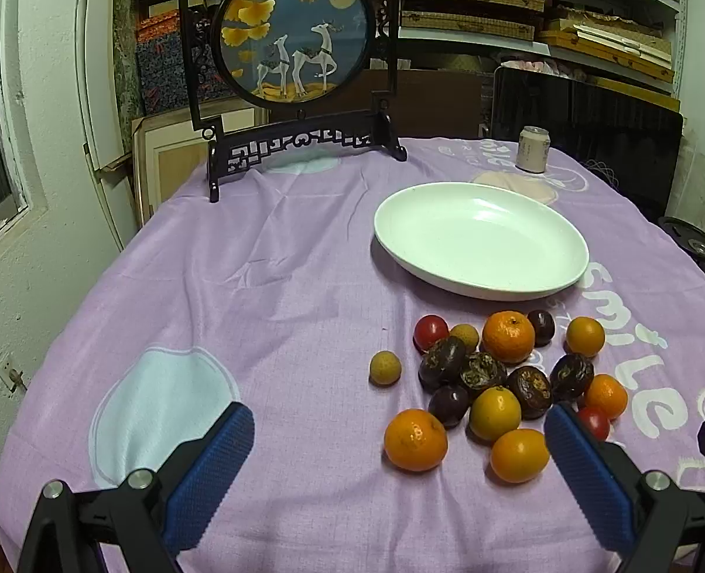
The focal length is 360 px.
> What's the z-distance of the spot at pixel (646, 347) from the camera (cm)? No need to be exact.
26cm
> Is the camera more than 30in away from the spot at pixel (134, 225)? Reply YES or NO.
YES
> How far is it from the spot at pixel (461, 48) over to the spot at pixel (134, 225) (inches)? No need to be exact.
63in
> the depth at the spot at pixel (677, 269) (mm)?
353mm
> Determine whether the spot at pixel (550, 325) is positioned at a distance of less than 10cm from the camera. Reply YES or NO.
NO
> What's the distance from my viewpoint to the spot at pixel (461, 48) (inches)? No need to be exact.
46in
